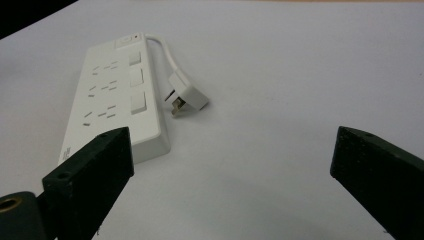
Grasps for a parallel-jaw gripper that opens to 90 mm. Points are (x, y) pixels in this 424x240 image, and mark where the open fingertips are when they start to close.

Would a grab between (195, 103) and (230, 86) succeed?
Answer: No

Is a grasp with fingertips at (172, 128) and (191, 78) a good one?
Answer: Yes

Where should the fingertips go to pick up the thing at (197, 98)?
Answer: [[169, 109], [204, 91]]

